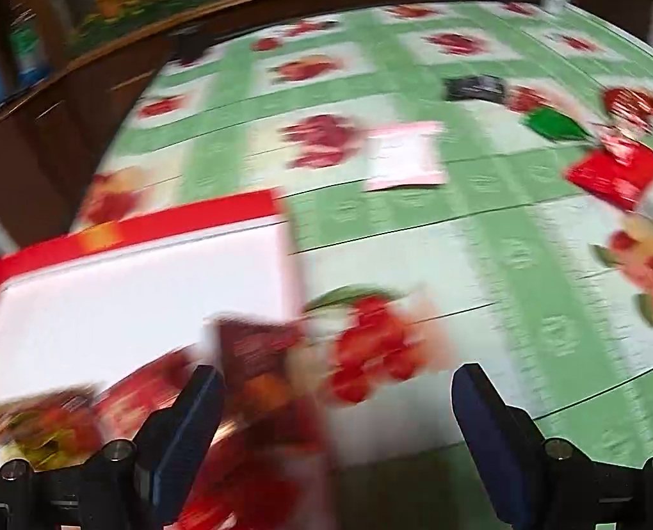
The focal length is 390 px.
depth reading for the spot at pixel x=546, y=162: 26.5 cm.
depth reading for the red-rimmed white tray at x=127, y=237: 25.1 cm.
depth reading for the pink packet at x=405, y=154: 27.6 cm.
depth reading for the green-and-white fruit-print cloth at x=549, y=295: 19.4 cm.
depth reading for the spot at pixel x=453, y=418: 16.3 cm.
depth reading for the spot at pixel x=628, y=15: 99.3 cm.
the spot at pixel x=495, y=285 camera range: 20.5 cm.
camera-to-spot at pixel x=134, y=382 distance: 14.9 cm.
